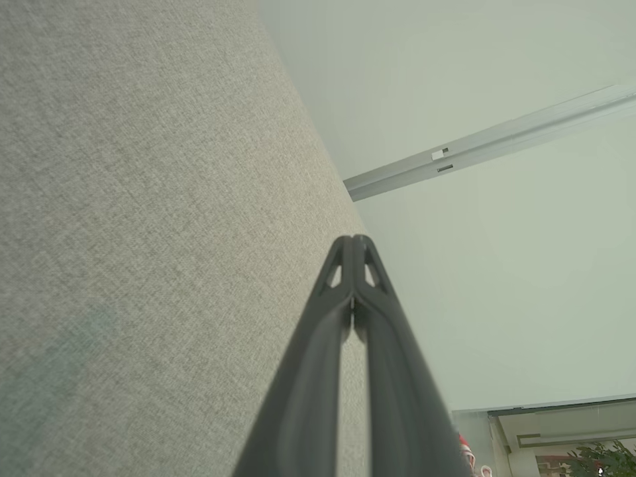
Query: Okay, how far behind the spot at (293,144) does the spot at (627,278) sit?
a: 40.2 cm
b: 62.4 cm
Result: a: 40.2 cm
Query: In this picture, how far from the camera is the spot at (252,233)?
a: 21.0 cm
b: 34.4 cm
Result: a: 21.0 cm
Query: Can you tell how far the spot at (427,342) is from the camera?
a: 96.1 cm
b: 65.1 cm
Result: a: 96.1 cm
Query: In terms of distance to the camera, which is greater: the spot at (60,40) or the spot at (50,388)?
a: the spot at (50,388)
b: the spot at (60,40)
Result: b: the spot at (60,40)
